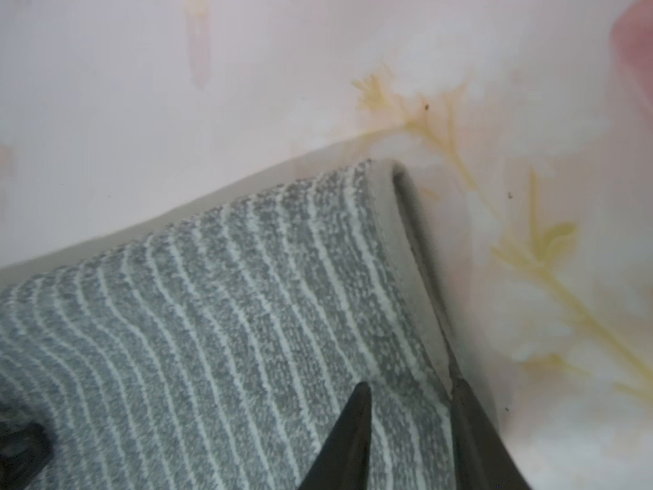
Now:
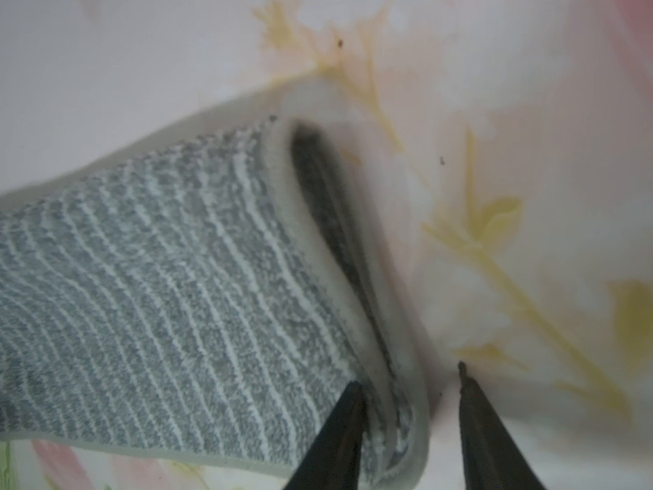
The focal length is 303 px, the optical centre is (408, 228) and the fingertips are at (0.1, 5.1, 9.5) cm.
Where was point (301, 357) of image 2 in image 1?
[380, 373]
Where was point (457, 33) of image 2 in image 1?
[523, 102]
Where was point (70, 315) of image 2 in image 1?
[116, 367]
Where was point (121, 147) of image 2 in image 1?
[203, 195]
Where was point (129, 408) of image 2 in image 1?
[166, 468]
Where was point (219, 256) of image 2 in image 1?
[314, 279]
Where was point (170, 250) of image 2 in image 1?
[252, 283]
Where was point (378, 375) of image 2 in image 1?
[453, 389]
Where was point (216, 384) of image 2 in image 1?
[277, 422]
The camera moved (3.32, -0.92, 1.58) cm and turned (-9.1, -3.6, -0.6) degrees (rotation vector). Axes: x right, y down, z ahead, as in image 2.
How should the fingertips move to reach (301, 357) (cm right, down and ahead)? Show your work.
Match in image 1: (380, 373)
Lens distortion: small
Without the rotation = (380, 373) rotated by (9.1, 3.6, 0.6) degrees = (399, 317)
Disparity in x = 399 − 301 = 98 px
Pixels from centre = 399 − 408 = -9 px
Depth = (focal length × move right − pixels from centre × move ahead) / disparity = (303 × 3.32 − (-9) × 1.58) / 98 = (1005.96 − (-14.22)) / 98 = 1020.18 / 98 = 10.4 cm
Right of the camera ≈ -3.7 cm
Down from the camera ≈ 4.1 cm
Offset = (right, down, depth) − fingertips = (-3.7, 4.1, 10.4) − (0.1, 5.1, 9.5) = (-3.8, -1.0, 0.9) cm
Is that point where the fingertips would close? maybe
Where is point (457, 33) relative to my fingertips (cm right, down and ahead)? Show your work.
Match in image 1: (523, 102)
Lens distortion: small
Without the rotation = (523, 102) rotated by (9.1, 3.6, 0.6) degrees = (558, 38)
Disparity in x = 558 − 457 = 101 px
Pixels from centre = 558 − 408 = 150 px
Depth = (focal length × move right − pixels from centre × move ahead) / disparity = (303 × 3.32 − 150 × 1.58) / 101 = (1005.96 − 237) / 101 = 768.96 / 101 = 7.6 cm
Right of the camera ≈ 1.3 cm
Down from the camera ≈ -4.6 cm
Offset = (right, down, depth) − fingertips = (1.3, -4.6, 7.6) − (0.1, 5.1, 9.5) = (1.2, -9.7, -1.9) cm
Is that point where the fingertips would close? no
